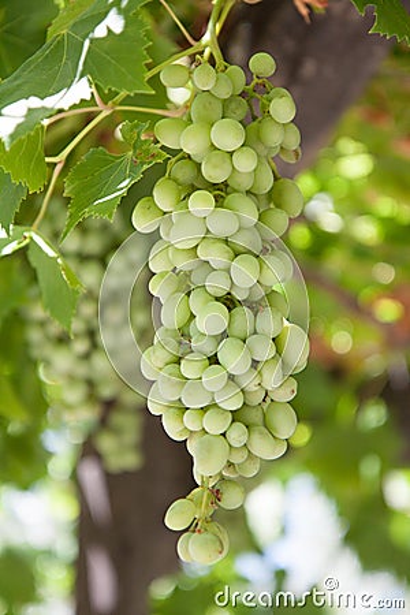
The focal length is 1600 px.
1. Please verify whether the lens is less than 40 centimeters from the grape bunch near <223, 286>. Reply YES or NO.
NO
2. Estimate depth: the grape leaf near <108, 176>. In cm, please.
85.2 centimeters
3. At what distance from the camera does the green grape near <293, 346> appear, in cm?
78.3 centimeters
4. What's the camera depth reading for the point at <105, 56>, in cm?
82.5 centimeters
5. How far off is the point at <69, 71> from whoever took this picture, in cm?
82.5 centimeters
